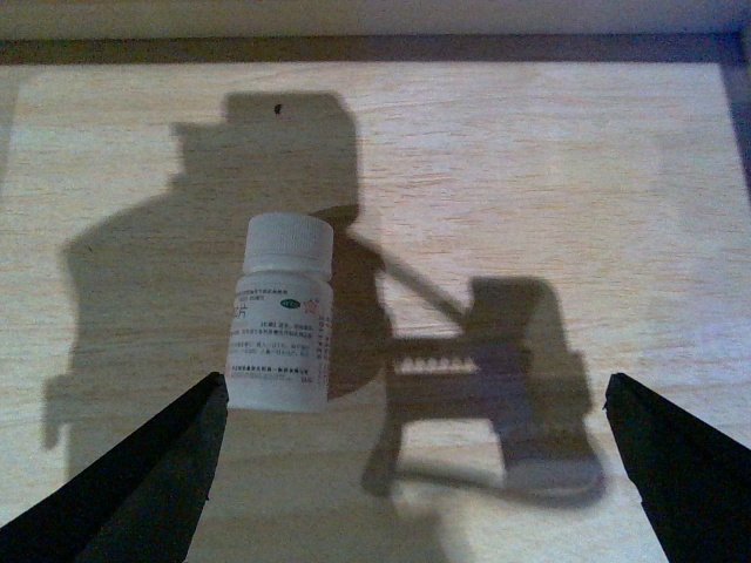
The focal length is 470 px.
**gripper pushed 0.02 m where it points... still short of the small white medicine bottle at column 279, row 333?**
yes

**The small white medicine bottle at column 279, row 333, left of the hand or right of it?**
left

